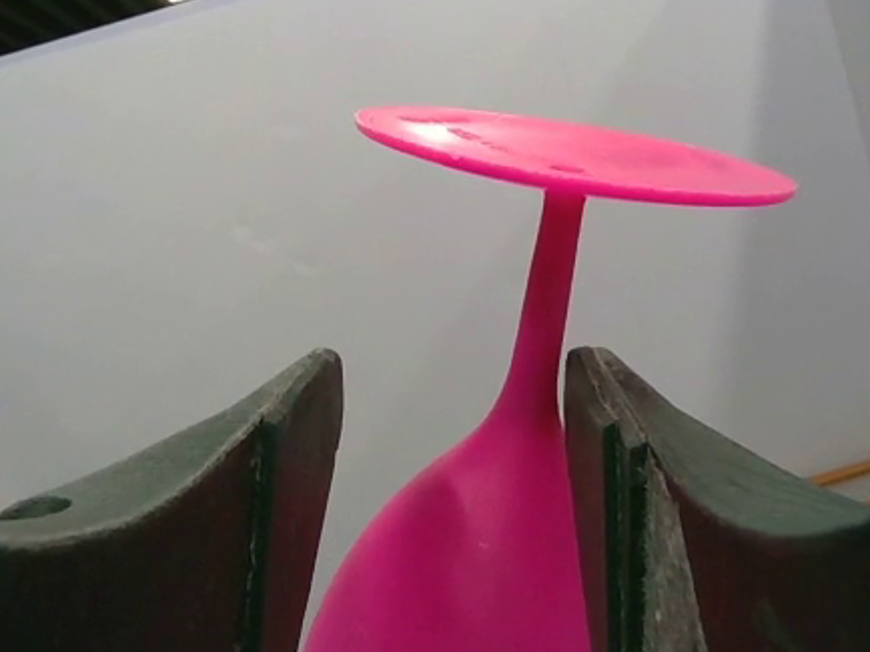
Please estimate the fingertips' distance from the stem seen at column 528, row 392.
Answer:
around 0.6 in
